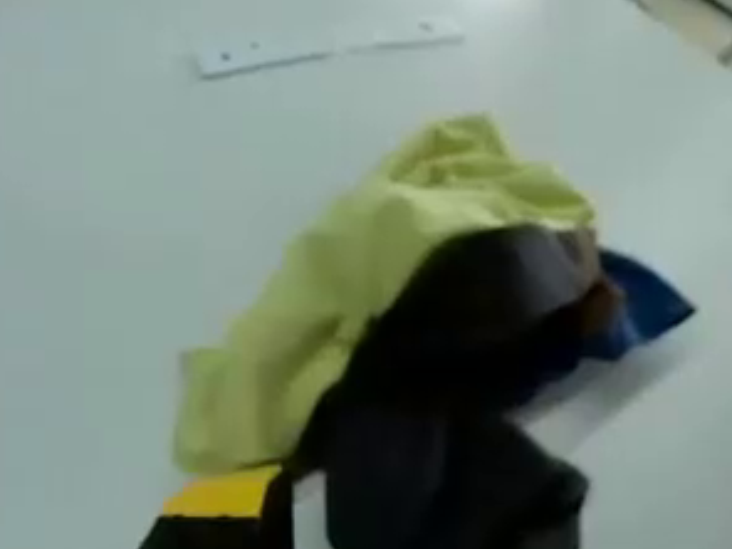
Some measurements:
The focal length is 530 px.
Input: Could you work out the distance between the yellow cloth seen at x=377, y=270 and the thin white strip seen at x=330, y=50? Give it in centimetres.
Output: 32.5
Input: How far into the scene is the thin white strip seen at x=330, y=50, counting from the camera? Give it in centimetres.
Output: 49.1
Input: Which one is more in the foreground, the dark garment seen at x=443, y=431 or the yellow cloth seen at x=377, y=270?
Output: dark garment
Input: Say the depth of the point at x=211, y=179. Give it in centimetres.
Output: 36.1
